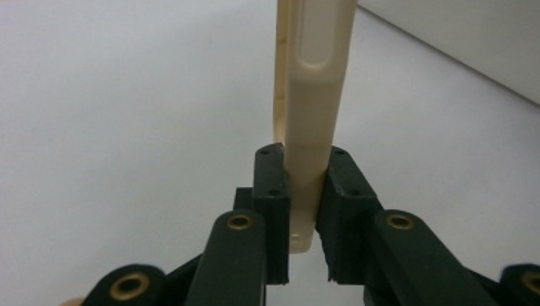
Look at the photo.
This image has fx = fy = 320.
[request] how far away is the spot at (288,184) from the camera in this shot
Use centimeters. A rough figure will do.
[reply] Roughly 8 cm from the viewpoint.
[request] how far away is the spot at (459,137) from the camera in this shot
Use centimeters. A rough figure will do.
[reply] Roughly 23 cm from the viewpoint.
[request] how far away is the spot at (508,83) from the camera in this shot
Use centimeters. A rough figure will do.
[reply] Roughly 26 cm from the viewpoint.
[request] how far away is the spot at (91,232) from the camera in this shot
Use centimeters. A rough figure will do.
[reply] Roughly 17 cm from the viewpoint.
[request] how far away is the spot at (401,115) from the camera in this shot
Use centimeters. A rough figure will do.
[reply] Roughly 24 cm from the viewpoint.
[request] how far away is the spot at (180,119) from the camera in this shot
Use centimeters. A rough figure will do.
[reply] Roughly 22 cm from the viewpoint.
